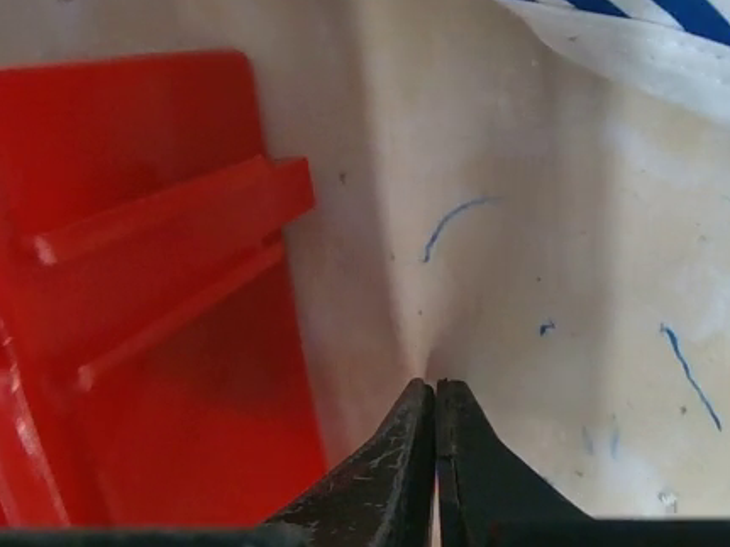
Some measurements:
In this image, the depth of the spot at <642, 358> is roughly 135 millimetres.
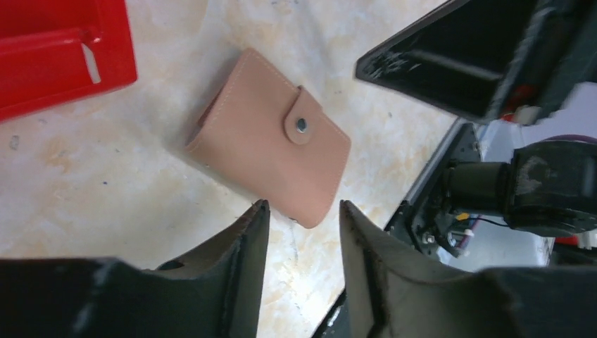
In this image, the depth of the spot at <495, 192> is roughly 319 millimetres.
